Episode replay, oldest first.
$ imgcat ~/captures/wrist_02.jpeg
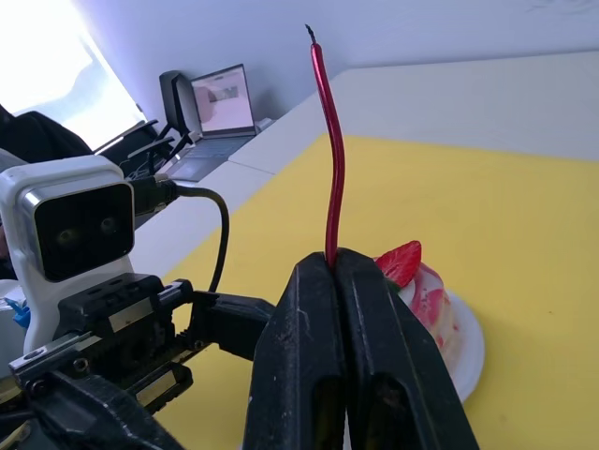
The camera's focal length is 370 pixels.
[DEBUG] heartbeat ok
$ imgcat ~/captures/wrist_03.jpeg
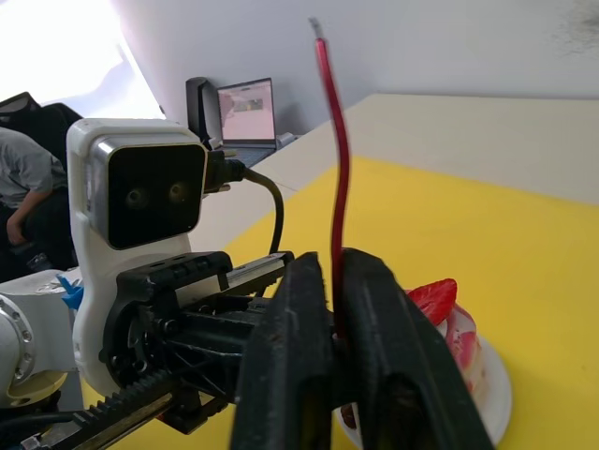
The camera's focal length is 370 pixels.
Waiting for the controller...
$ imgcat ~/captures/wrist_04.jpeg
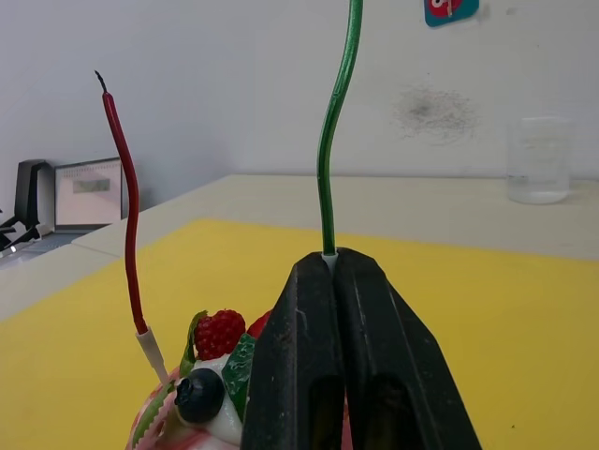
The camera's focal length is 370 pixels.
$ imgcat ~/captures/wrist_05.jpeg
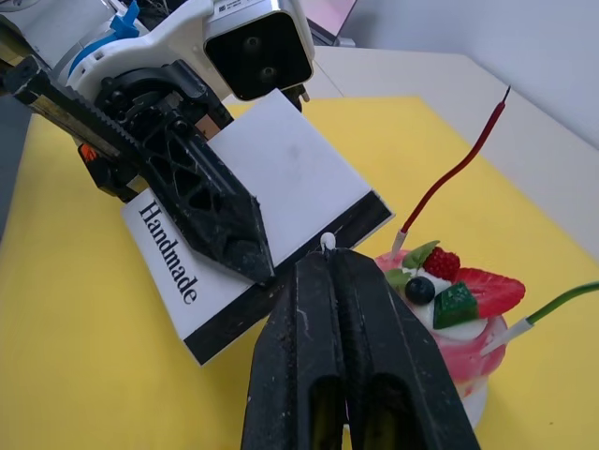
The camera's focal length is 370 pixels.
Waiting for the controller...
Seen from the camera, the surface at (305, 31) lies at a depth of 16.8 cm.
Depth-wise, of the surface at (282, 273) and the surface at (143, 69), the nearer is the surface at (282, 273).
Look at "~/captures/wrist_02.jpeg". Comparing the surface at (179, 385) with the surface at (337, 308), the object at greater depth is the surface at (179, 385).
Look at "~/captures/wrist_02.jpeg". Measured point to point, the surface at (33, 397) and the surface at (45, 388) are 0.4 cm apart.
